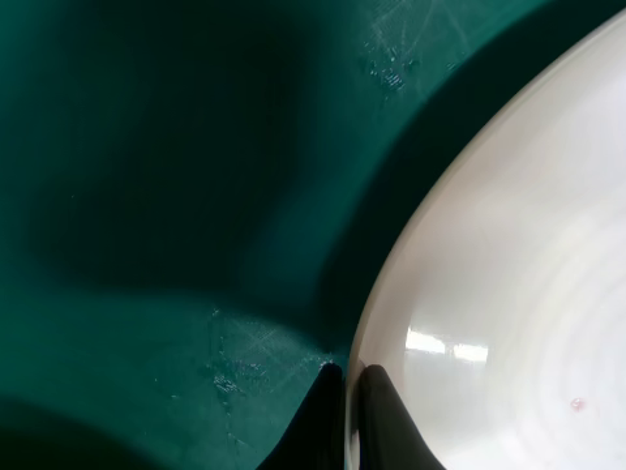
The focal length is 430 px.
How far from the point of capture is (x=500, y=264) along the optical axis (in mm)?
100

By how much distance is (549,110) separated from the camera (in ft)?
0.30

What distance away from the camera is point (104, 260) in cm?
9.5

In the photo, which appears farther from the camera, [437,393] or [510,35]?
[437,393]

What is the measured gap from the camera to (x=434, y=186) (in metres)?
0.10

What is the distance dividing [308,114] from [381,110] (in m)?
0.01

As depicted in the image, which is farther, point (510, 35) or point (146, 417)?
point (146, 417)

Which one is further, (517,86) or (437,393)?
(437,393)

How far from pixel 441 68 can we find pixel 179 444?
11.3cm

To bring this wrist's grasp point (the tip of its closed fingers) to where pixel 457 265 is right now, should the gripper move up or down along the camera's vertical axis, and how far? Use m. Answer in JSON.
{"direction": "up", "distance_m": 0.027}

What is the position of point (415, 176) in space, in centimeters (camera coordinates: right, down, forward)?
(2.3, -1.3, 9.4)

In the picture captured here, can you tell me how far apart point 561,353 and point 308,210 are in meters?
0.08

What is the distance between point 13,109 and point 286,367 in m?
0.08

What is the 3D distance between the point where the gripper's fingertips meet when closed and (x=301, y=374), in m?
0.02

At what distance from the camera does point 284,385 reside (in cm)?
11.0

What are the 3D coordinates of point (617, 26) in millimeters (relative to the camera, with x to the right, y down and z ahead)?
(65, -45, 84)

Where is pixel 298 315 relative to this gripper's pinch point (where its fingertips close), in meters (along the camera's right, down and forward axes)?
(-0.011, -0.015, 0.007)

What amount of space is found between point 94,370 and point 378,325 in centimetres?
6.9

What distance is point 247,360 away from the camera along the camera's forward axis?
0.349ft

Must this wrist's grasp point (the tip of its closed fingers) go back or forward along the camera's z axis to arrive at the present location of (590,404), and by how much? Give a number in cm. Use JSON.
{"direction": "forward", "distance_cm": 2.2}

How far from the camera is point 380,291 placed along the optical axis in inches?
3.94

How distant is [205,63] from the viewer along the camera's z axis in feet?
0.27

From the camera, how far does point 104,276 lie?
96 millimetres

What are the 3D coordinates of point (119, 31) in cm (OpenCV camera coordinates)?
(-3.4, -3.6, 7.8)

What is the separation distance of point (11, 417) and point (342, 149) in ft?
0.34
